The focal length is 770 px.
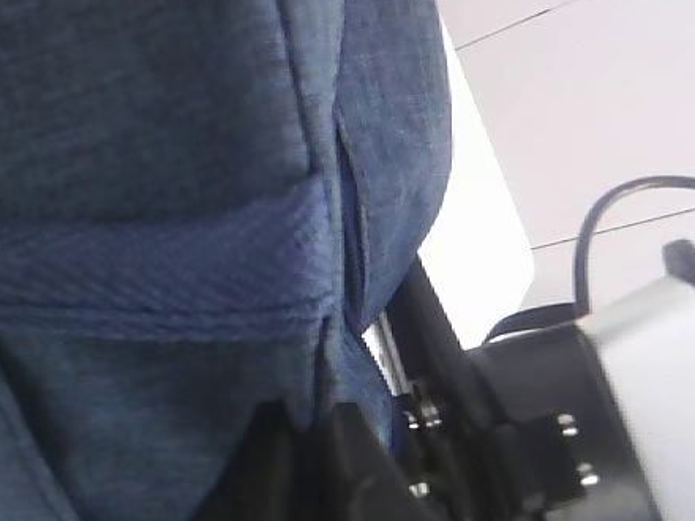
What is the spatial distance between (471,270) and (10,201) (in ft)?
1.942

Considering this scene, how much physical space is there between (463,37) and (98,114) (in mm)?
843

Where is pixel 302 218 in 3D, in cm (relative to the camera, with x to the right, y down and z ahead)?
(-0.6, -0.5, 9.5)

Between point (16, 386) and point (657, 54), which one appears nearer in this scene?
point (16, 386)

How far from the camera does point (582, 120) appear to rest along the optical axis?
2.958ft

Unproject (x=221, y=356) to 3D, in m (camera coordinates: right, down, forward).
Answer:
(-0.018, 0.013, 0.108)

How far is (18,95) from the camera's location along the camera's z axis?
0.095 metres

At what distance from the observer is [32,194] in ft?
0.324

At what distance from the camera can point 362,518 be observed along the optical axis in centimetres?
8.5

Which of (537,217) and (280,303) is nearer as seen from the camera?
(280,303)

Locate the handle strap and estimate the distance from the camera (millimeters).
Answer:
[90, 273], 98 millimeters

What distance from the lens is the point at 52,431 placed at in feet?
0.381

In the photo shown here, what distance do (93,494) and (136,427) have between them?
1.5 cm

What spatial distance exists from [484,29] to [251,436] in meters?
0.839

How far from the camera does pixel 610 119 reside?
89.2 centimetres

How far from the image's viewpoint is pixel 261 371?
0.108m

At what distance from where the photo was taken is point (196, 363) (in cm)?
10.9

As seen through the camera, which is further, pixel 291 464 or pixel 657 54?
pixel 657 54
